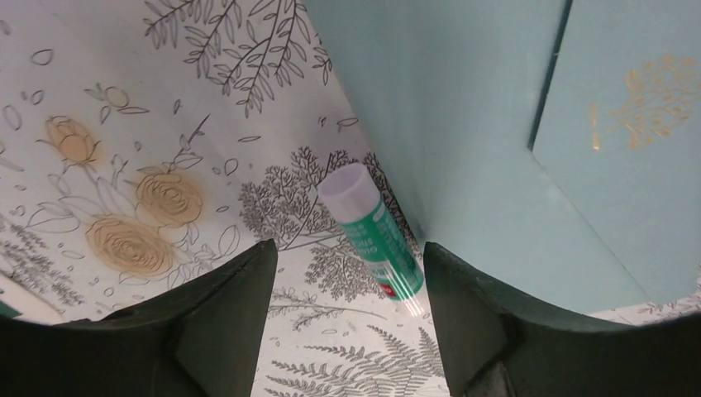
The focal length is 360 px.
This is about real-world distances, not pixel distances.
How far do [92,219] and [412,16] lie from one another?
0.511 ft

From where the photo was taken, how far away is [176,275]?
17.6cm

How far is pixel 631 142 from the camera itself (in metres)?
0.123

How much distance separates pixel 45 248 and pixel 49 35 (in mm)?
107

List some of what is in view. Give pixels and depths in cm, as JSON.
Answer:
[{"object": "flowered mat", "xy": [124, 99], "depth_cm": 12.2}, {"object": "envelope", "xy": [463, 116], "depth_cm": 12.0}, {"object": "green-and-white glue stick", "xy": [374, 233], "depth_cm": 13.0}]

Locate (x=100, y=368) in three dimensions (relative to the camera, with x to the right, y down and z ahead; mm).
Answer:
(-37, 25, 52)

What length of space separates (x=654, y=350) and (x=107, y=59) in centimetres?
15.0

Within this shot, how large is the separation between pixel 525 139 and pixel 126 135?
14.4 centimetres

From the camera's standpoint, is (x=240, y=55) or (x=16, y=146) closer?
(x=240, y=55)

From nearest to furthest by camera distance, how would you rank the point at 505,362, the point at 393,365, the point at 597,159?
the point at 505,362 → the point at 597,159 → the point at 393,365

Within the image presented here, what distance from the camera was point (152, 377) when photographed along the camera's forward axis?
0.061 metres

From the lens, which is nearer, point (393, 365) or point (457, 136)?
point (457, 136)

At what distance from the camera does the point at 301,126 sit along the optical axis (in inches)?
4.95

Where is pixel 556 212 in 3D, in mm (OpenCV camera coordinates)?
(82, 4, 142)

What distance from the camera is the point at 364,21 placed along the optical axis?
104mm

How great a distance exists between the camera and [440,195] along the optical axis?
0.140 metres

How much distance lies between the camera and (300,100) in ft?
0.394

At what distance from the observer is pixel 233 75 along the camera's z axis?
116 mm
